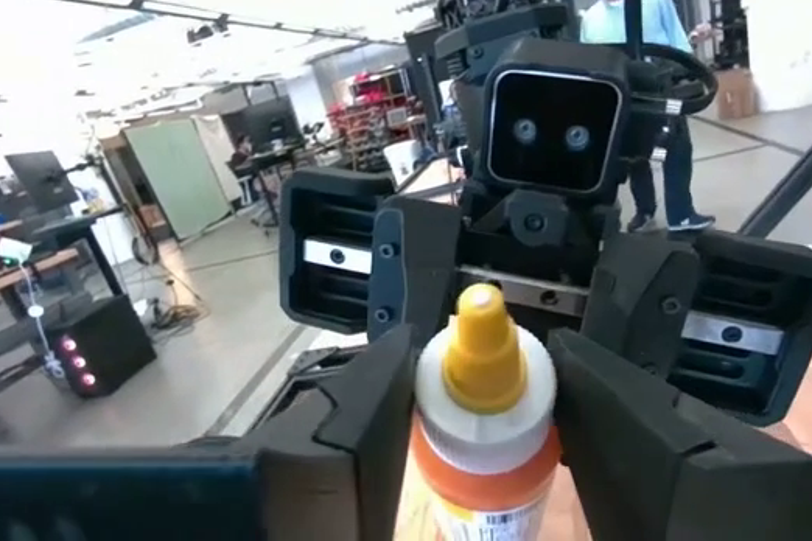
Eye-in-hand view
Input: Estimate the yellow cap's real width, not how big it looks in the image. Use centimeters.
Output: 1.2 cm
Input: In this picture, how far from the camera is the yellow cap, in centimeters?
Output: 8.5 cm
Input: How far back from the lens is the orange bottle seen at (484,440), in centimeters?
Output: 8.6 cm
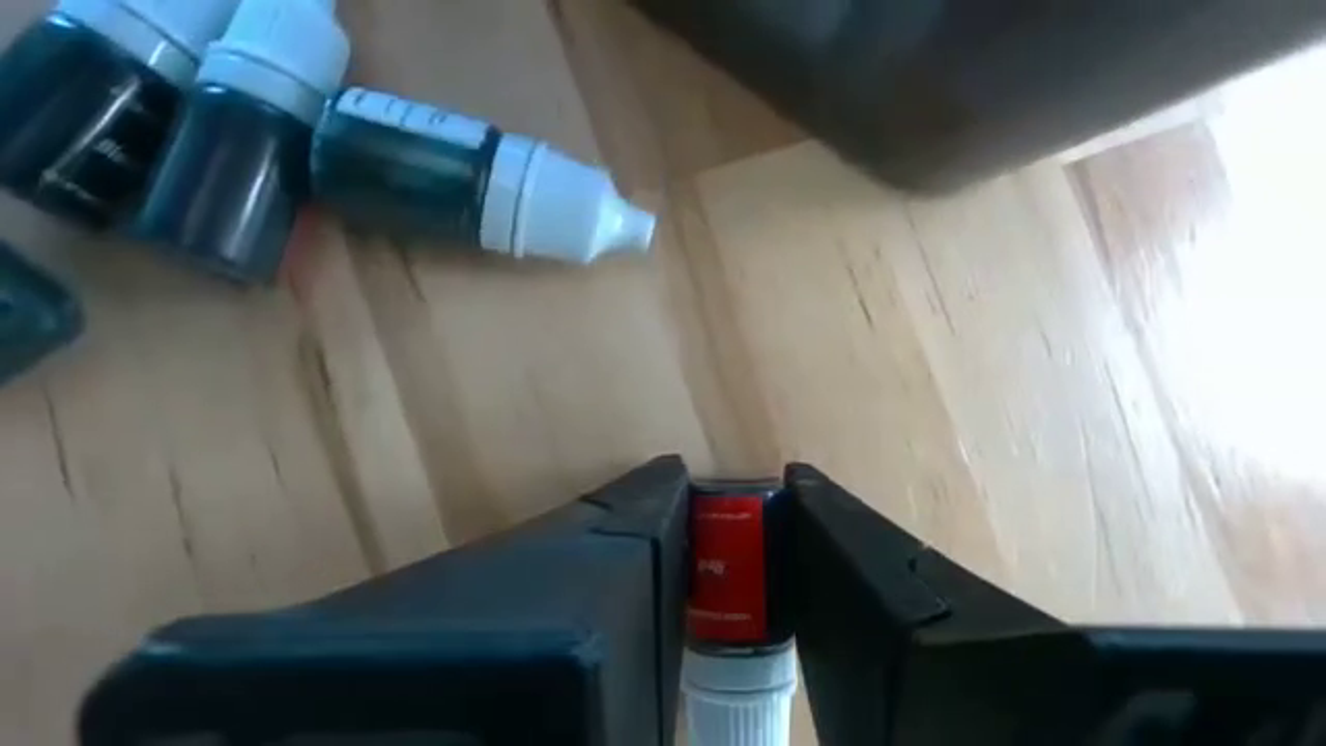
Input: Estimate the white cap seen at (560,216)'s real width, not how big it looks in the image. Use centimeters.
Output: 1.4 cm
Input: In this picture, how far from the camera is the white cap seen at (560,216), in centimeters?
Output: 9.6 cm
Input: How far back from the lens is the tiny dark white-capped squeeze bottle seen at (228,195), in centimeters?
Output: 8.8 cm
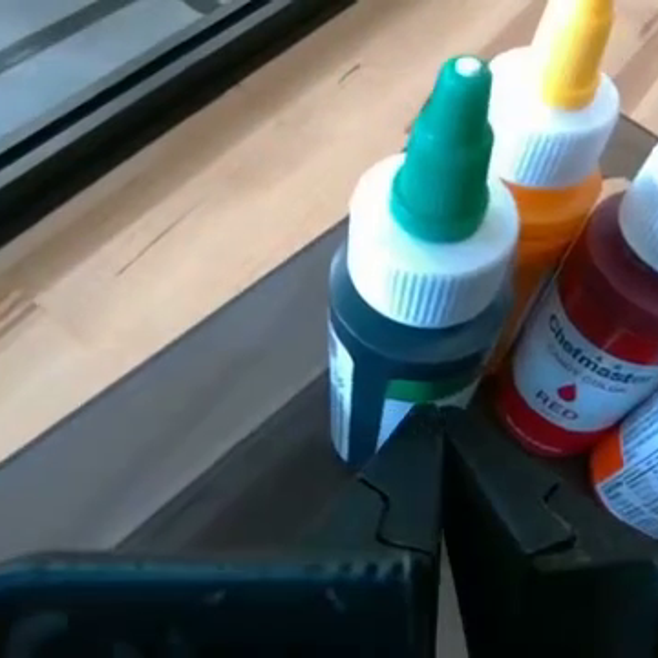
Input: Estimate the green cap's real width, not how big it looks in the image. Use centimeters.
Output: 1.2 cm
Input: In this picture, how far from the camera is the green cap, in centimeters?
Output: 8.5 cm
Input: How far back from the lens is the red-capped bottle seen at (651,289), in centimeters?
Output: 11.5 cm
